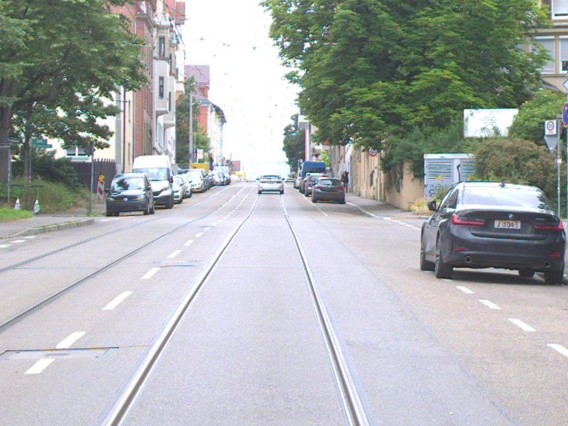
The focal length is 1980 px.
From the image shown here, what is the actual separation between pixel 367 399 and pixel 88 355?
375 cm

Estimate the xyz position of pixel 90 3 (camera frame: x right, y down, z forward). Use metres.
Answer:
(-7.25, -7.77, 74.00)

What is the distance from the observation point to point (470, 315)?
20902mm

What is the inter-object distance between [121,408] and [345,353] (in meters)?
4.02

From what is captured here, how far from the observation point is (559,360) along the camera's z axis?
16.2 m

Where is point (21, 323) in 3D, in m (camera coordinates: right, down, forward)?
(-2.57, 1.07, 19.38)

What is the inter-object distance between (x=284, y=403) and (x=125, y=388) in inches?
56.2

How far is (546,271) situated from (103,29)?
174ft

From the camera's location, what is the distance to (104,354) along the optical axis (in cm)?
1602

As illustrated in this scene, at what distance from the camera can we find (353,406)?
41.4 feet

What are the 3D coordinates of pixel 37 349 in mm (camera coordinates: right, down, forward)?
(-2049, 1127, 16526)

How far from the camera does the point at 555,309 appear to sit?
894 inches

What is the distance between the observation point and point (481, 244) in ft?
90.9

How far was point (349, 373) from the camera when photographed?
14.7 meters

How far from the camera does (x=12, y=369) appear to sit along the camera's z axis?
14.9 meters

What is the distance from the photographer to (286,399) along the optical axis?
12858 millimetres
